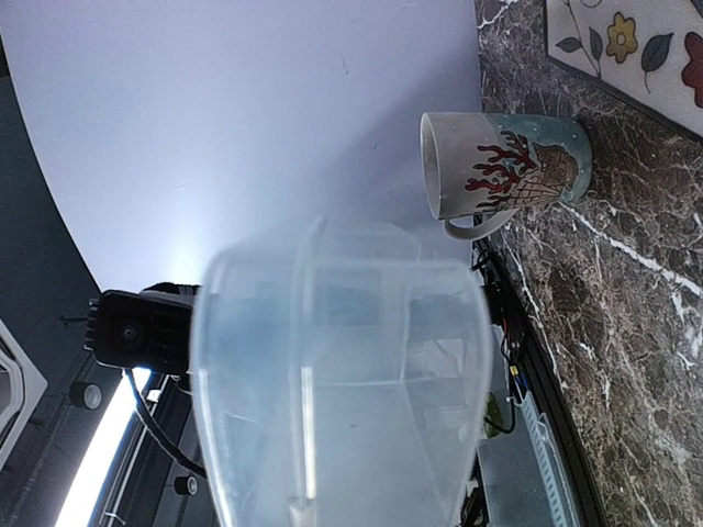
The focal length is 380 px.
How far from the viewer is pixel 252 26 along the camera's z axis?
1.721ft

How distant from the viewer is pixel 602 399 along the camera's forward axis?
0.264 meters

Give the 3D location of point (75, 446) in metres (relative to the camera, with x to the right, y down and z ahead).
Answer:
(-1.753, 1.198, 1.848)

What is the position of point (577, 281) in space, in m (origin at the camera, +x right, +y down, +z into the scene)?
(0.226, 0.017, 0.312)

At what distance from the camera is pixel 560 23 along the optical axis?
0.227 metres

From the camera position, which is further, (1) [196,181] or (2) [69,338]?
(2) [69,338]

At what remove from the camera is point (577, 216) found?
30.0 centimetres

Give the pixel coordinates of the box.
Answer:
(341, 384)

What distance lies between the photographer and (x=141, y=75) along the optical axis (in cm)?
56.6

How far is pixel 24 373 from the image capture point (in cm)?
136.8

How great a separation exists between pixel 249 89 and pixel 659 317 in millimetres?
638

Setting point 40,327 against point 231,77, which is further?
point 40,327

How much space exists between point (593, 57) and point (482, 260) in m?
0.440

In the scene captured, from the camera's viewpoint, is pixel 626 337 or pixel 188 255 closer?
pixel 626 337

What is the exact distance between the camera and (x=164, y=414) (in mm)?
718

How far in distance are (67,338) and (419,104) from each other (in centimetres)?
257.0

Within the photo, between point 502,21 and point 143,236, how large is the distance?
2.579ft

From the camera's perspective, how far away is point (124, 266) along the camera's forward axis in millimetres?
813
